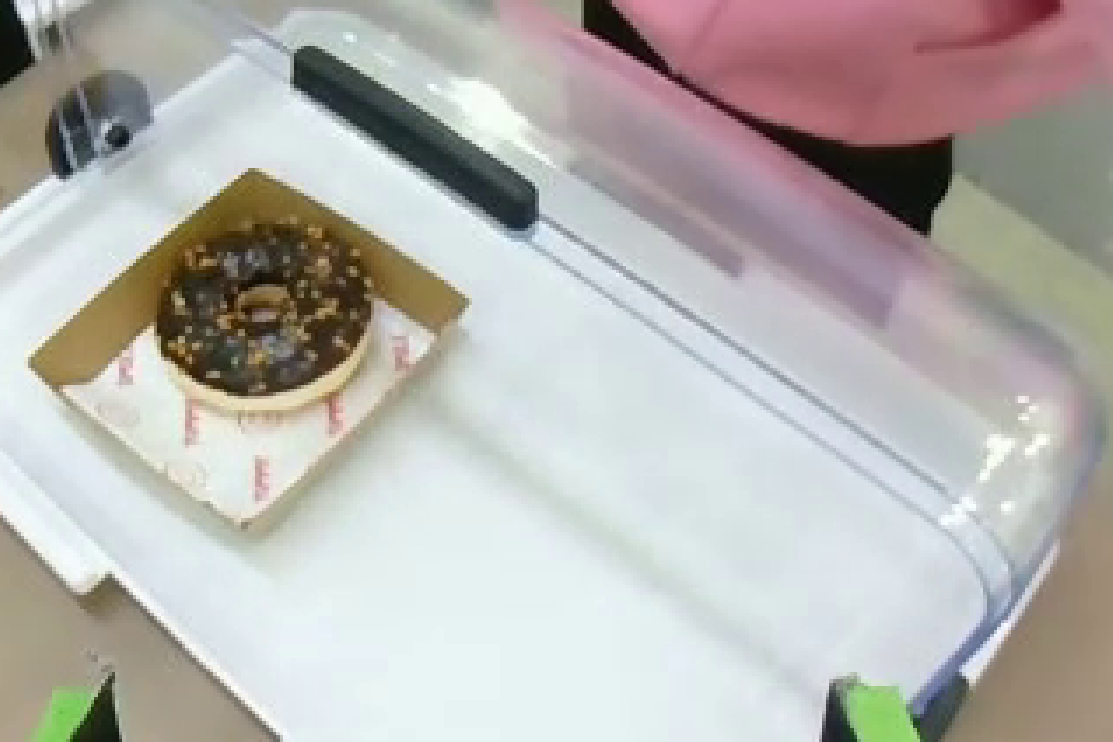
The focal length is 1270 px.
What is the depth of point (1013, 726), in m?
0.459
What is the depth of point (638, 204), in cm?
35.2
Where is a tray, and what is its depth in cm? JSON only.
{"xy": [509, 670], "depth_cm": 46.9}
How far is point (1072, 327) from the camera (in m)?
1.701
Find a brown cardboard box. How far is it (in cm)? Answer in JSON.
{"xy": [99, 351], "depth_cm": 53.8}
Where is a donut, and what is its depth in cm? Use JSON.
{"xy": [271, 302], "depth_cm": 53.7}
